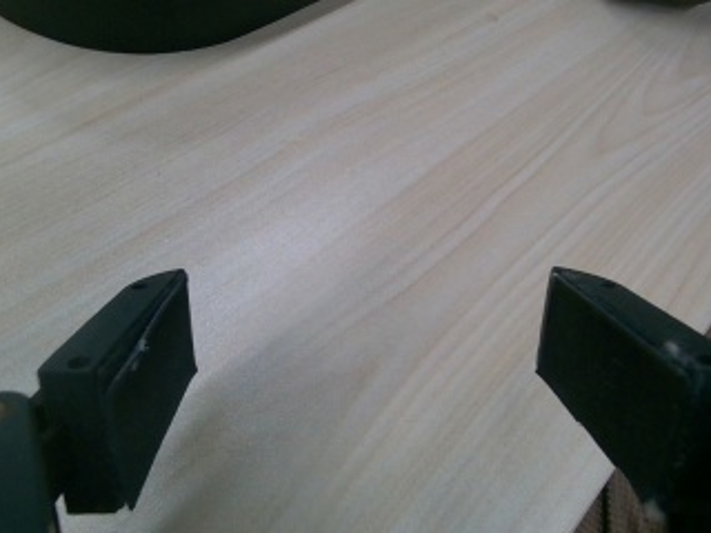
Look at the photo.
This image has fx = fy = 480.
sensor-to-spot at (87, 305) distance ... 13.0cm
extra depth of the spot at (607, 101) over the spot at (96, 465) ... 15.8cm
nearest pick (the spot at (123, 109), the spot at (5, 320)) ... the spot at (5, 320)
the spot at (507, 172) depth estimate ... 18.9cm
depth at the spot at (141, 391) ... 7.1cm
